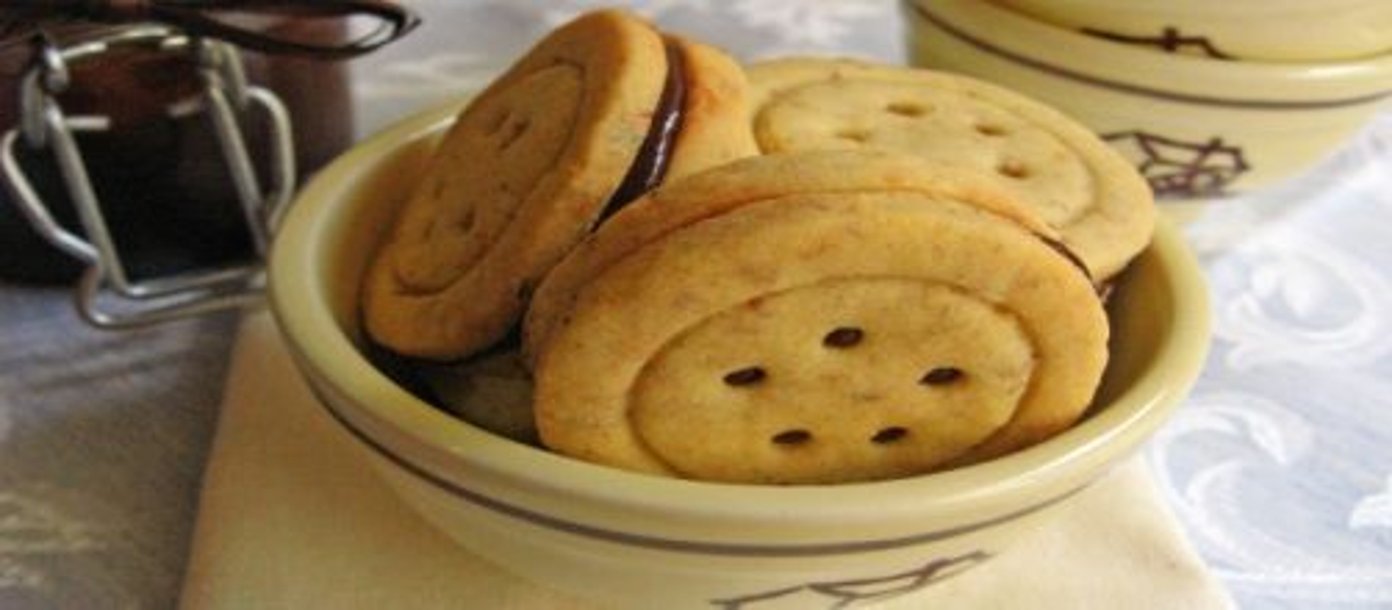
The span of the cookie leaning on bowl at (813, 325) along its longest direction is 0.068 m.
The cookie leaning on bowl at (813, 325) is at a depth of 0.245 m.
